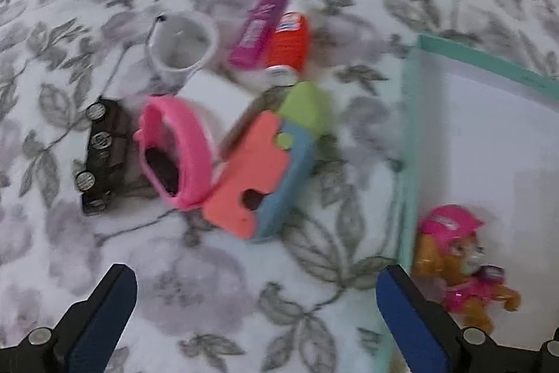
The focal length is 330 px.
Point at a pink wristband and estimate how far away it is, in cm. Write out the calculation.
Position in the image: (170, 111)
Endpoints: (160, 96), (188, 209)
Size in the image = √((188 − 160)² + (209 − 96)²) = 116 px
True size ≈ 6.5 cm
Depth = focal length × true size / size in the image = 330 × 6.5 / 116 = 18.5 cm
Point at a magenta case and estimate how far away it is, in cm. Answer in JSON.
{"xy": [266, 14], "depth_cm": 22.5}
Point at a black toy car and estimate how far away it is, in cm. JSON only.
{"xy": [108, 147], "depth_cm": 18.5}
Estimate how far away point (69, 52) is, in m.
0.245
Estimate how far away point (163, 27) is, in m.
0.204
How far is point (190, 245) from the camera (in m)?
0.191
